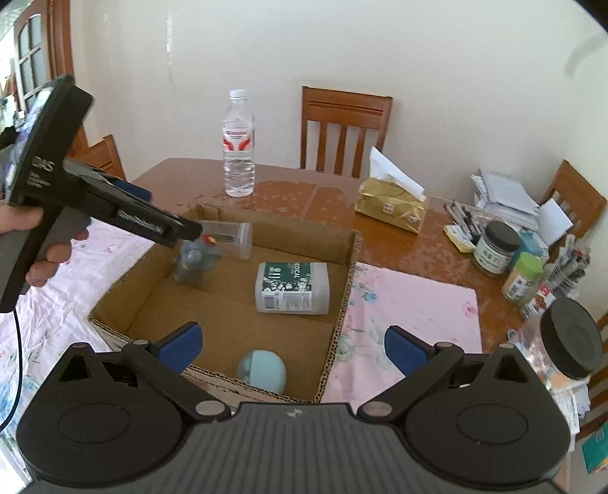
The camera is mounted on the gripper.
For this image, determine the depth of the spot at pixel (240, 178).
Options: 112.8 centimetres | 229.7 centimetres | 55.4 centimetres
55.4 centimetres
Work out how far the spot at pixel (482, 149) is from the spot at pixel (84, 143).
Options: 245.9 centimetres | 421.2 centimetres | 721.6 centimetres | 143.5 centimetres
245.9 centimetres
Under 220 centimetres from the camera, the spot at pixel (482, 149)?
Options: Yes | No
Yes
